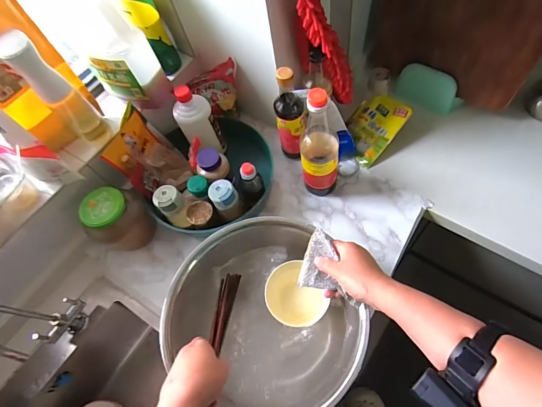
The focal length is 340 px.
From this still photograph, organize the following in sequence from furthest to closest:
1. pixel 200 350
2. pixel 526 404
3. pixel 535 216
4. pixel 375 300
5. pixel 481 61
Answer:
pixel 535 216 → pixel 481 61 → pixel 200 350 → pixel 375 300 → pixel 526 404

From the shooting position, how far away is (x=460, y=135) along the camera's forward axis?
93.6 centimetres

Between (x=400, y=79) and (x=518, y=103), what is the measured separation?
308 millimetres

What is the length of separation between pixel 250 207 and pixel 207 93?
0.28m

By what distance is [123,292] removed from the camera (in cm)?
73.8

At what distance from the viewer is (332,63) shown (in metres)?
0.64

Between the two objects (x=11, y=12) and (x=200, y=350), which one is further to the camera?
(x=11, y=12)

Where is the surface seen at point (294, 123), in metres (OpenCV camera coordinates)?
(0.052, -0.167, 0.703)

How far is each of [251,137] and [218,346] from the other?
0.46m

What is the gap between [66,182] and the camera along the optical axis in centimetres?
67.4

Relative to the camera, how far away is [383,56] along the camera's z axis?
83.5 centimetres

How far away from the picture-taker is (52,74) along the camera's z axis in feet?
1.90

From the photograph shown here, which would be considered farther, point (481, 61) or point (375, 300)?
point (481, 61)

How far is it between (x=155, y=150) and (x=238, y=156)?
0.598 ft

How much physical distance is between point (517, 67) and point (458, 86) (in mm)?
126

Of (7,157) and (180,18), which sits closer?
(7,157)

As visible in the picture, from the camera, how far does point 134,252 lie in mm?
765

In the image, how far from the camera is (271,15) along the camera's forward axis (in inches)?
22.70

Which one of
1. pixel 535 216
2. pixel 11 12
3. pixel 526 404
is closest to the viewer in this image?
pixel 526 404

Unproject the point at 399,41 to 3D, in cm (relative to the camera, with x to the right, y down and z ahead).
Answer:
(31.0, -39.0, 78.1)

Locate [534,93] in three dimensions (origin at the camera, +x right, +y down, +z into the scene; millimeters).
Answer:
(638, -265, 750)

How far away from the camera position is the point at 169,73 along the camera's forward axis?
0.77 meters

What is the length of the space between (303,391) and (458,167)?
2.588 ft
